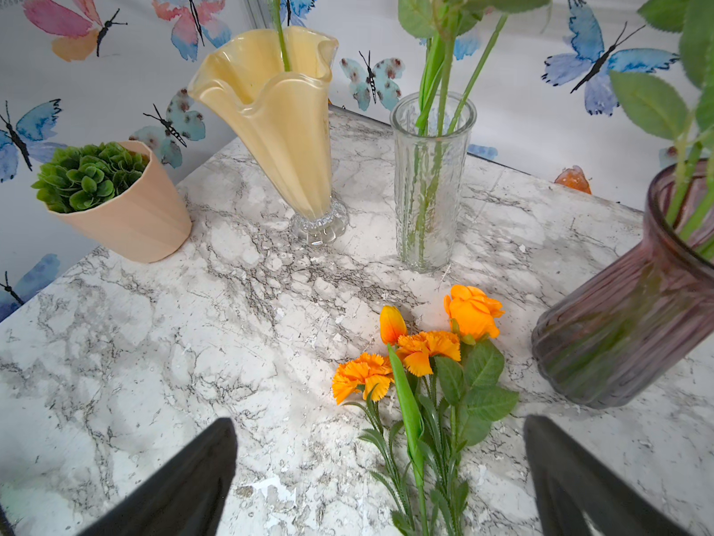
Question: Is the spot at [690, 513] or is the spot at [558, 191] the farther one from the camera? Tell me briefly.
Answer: That would be the spot at [558, 191].

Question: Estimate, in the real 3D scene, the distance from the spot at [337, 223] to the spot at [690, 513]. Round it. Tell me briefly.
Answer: Somewhere around 46cm.

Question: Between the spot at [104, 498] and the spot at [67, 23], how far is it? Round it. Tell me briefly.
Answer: About 57cm.

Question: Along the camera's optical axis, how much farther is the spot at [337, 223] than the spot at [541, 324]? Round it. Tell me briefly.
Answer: Roughly 14cm farther from the camera.

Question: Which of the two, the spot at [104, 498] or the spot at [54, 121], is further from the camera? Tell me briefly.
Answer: It would be the spot at [54, 121].

